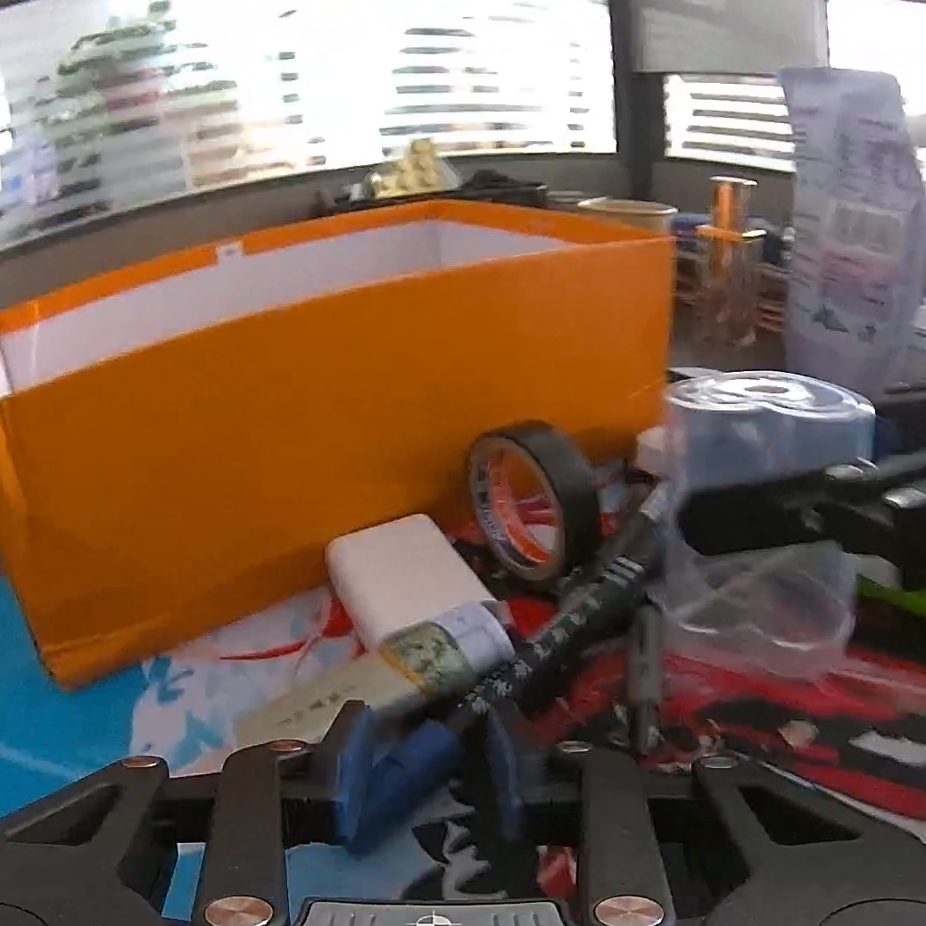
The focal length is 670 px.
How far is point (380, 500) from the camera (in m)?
0.238
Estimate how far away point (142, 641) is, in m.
0.211
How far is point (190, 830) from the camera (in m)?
0.083
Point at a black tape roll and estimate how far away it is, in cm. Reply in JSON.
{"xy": [535, 446], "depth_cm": 20.8}
